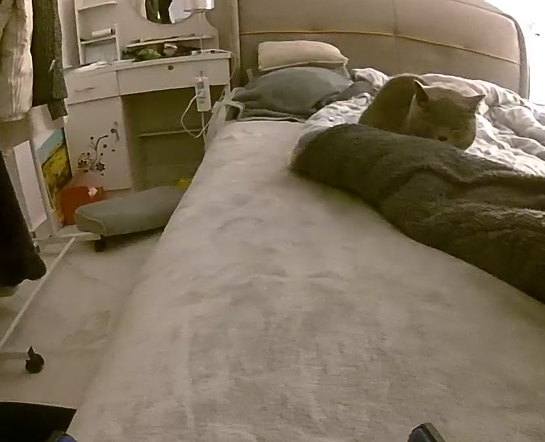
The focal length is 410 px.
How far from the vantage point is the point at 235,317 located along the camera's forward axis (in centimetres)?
32.7

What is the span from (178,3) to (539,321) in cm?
197.0

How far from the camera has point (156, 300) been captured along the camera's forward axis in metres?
0.36

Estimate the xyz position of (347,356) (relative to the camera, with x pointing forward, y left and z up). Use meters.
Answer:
(0.279, -0.056, -0.096)

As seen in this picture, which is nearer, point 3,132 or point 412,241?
point 412,241

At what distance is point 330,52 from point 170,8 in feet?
2.75

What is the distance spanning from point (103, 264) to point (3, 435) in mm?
988

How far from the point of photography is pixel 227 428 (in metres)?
0.22

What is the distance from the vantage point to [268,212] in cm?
54.2

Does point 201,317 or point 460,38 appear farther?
point 460,38

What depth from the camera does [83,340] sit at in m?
0.94

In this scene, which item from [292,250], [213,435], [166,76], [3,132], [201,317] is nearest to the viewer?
[213,435]

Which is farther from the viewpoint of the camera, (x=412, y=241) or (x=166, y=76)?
(x=166, y=76)

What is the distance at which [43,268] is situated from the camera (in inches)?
28.29

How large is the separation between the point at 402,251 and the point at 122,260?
1.11 m

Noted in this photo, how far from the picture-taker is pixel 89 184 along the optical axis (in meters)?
1.76

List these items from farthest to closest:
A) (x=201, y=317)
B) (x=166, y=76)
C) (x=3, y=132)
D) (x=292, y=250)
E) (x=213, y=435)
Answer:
1. (x=166, y=76)
2. (x=3, y=132)
3. (x=292, y=250)
4. (x=201, y=317)
5. (x=213, y=435)

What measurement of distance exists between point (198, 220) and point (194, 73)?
1.28 metres

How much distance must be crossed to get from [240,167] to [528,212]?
0.51 metres

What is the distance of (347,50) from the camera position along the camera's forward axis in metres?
1.72

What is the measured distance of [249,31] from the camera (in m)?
1.69

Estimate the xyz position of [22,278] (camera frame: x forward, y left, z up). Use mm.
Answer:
(685, 487, -92)

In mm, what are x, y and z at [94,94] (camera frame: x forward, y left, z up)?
(1607, 748, 586)
